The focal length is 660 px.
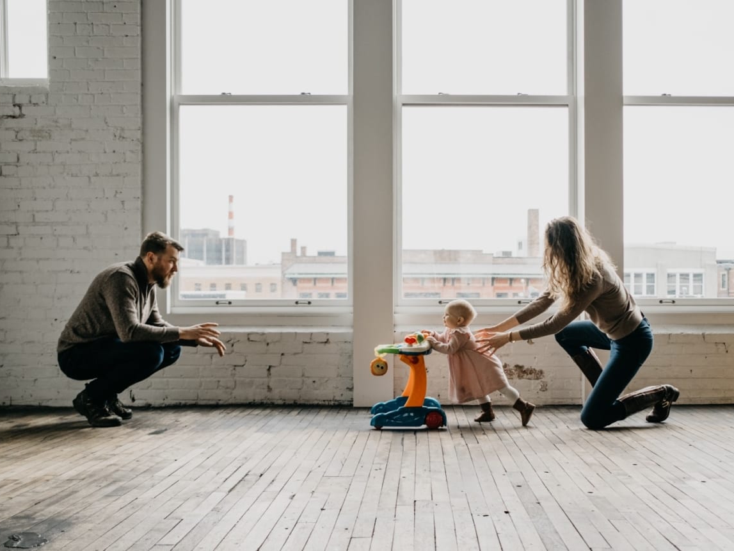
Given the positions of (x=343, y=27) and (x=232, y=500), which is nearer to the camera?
(x=232, y=500)

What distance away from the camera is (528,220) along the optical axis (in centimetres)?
492

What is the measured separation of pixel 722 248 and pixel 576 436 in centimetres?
227

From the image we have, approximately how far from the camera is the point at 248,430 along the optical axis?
3938mm

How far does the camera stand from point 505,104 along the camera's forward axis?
16.1 feet

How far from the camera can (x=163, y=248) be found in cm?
405

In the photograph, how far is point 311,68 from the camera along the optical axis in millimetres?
4976

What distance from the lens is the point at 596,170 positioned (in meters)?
4.68

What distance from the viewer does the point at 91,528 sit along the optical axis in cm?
230

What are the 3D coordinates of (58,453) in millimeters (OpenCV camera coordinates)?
(-1572, 909, 3394)

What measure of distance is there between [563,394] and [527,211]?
1368mm

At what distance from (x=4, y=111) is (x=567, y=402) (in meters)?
4.53

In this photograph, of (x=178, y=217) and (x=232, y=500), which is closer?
(x=232, y=500)

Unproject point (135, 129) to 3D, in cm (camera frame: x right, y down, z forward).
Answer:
(-165, -105, 476)

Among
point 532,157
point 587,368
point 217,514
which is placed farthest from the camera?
point 532,157

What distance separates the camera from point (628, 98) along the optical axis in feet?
16.0

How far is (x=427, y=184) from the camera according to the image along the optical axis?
16.2ft

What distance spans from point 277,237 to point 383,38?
162 centimetres

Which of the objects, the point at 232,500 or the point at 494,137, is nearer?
the point at 232,500

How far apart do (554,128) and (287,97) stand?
2.03 meters

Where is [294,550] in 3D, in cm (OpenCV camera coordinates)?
(-23, 87, 208)

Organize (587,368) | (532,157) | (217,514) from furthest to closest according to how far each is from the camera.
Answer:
(532,157) → (587,368) → (217,514)

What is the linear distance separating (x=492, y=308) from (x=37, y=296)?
3.29m
